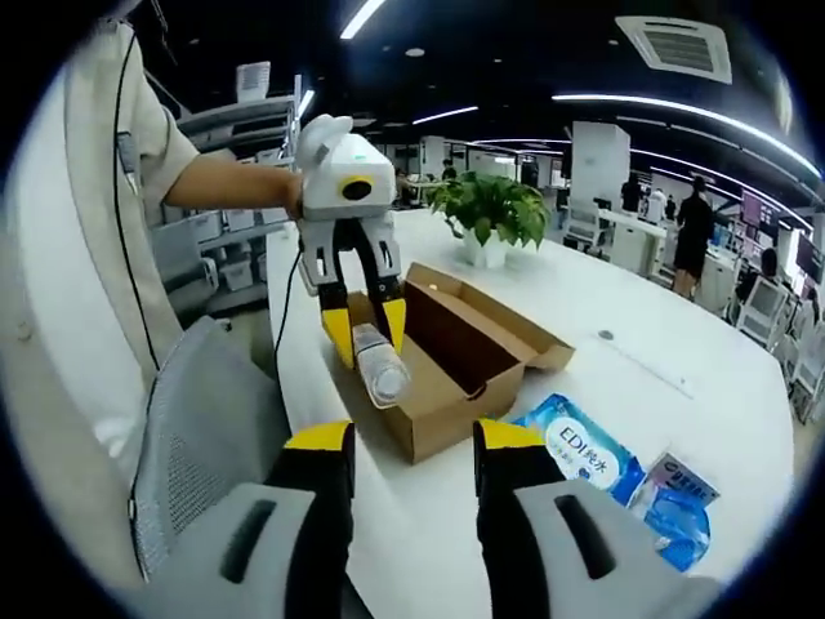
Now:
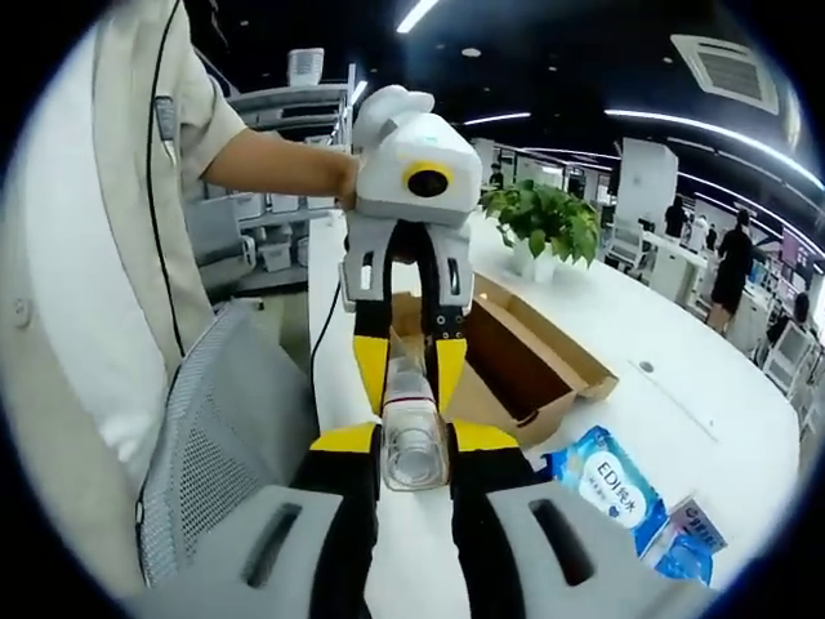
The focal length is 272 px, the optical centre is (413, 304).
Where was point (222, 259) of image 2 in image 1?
[186, 283]
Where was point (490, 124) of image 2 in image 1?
[438, 121]
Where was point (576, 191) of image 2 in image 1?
[529, 178]
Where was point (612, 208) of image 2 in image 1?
[567, 190]
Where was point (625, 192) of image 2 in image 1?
[578, 174]
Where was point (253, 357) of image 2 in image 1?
[221, 366]
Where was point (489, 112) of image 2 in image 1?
[436, 110]
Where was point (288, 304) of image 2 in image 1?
[253, 323]
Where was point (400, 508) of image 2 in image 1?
[371, 491]
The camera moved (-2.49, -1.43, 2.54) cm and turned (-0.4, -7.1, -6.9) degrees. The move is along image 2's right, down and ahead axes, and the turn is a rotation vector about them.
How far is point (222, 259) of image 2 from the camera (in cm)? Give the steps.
Same point in image 1: (186, 283)
Lens distortion: too large to triangulate
Depth by eye ≈ 177.9 cm
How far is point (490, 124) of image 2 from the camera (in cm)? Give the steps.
Same point in image 1: (438, 121)
Lens distortion: too large to triangulate
Depth by eye ≈ 523.2 cm
